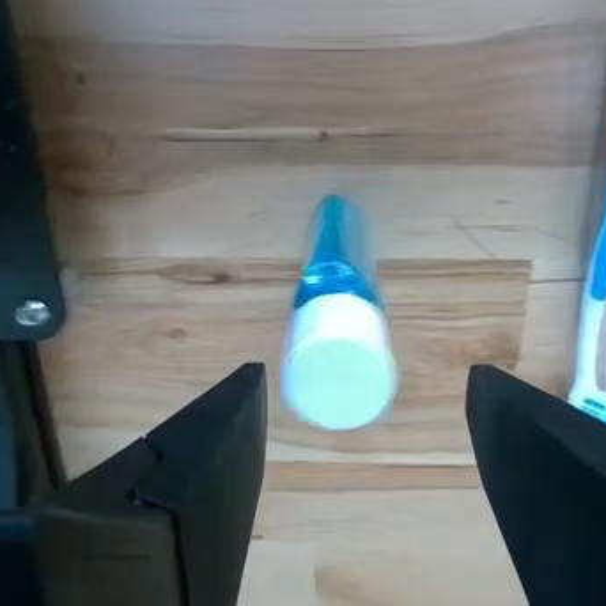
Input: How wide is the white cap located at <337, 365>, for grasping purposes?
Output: 2.3 cm
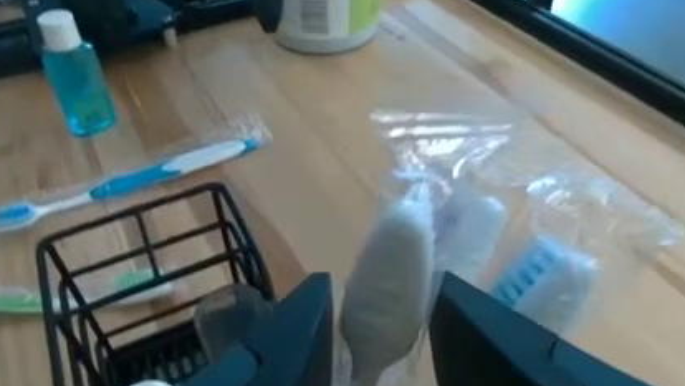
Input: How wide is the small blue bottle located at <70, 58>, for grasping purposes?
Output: 3.6 cm
